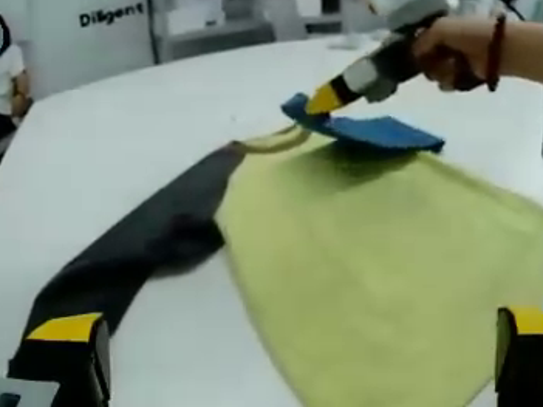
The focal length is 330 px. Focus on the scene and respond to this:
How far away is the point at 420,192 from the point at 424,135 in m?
0.15

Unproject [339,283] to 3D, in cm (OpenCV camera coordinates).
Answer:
(5.8, 7.1, 27.5)

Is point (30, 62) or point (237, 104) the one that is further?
point (30, 62)

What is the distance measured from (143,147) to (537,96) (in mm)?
966

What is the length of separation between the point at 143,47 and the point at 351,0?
68.66 inches

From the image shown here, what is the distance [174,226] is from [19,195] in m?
0.31

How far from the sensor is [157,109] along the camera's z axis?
64.2 centimetres

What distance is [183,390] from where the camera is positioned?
0.21 metres

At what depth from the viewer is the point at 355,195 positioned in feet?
1.21

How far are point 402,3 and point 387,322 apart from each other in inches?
10.68

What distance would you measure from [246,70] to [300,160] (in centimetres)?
50.8

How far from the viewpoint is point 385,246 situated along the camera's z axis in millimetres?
304

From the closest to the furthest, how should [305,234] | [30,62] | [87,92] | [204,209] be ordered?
1. [305,234]
2. [204,209]
3. [87,92]
4. [30,62]

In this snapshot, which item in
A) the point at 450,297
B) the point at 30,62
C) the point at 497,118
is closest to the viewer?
the point at 450,297

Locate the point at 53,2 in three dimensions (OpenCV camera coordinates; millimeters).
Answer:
(-1694, -1412, 1710)

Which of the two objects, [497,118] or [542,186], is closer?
[542,186]

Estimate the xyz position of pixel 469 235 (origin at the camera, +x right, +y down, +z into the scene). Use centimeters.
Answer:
(20.6, 4.0, 30.1)

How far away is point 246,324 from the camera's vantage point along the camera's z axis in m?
0.25

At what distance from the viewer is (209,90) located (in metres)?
0.72

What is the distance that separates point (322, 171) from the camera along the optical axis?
41.3 cm

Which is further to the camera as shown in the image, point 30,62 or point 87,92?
point 30,62

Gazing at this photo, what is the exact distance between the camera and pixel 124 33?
215.3 centimetres

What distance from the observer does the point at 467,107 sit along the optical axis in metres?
0.58
